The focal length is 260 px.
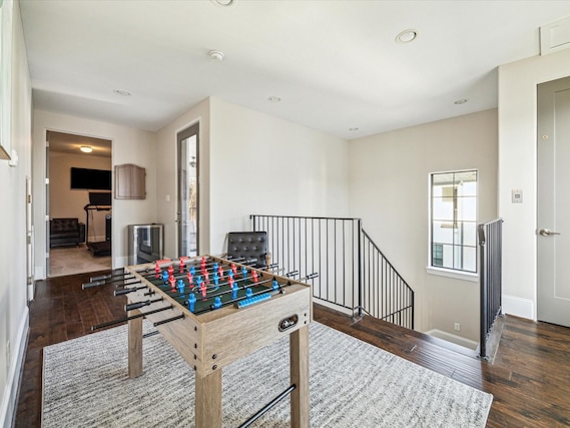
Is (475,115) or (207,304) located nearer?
(207,304)

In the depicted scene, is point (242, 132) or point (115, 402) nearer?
point (115, 402)

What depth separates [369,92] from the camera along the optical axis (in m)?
3.42

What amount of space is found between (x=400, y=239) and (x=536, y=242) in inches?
94.5

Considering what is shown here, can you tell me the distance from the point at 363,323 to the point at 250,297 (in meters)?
1.90

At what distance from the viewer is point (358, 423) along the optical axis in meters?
1.44

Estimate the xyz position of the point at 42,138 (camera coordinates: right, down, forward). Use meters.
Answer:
(-3.91, -1.22, 4.32)

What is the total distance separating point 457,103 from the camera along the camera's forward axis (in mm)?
3681

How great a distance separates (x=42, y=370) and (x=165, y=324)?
156 centimetres

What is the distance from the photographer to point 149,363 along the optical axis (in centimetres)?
205

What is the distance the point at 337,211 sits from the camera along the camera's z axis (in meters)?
5.53

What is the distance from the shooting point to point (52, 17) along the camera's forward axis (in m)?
2.17

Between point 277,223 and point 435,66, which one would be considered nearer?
point 435,66

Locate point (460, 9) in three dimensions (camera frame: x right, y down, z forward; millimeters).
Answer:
(1360, -1580, 1959)

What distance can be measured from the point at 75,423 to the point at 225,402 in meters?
0.82

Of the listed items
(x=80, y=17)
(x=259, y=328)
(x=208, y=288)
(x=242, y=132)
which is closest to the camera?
(x=259, y=328)

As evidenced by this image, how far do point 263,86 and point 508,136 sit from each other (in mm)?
2800

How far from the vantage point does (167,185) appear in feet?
16.1

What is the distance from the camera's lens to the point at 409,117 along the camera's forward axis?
4.31 m

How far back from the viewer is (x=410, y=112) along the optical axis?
13.4 feet

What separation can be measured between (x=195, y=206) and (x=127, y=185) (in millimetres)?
1928

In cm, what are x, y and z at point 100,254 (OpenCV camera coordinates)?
(-426, 93, 615)

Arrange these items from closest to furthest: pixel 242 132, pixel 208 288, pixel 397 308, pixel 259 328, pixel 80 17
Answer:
pixel 259 328
pixel 208 288
pixel 80 17
pixel 242 132
pixel 397 308
